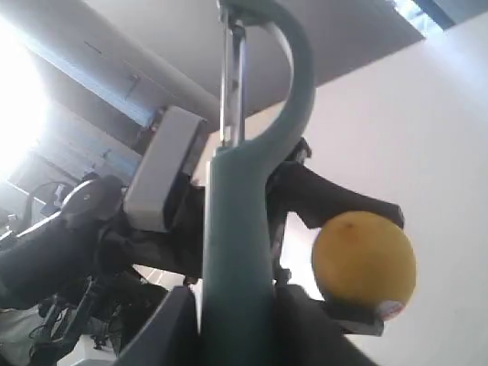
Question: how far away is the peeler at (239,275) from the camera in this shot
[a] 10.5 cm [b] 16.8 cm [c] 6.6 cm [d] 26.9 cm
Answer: a

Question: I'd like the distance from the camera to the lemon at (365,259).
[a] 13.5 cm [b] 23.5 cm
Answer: b

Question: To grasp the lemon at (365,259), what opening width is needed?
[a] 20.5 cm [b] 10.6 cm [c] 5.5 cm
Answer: c

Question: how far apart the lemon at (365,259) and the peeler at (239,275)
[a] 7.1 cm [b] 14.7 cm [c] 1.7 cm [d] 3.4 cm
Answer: b

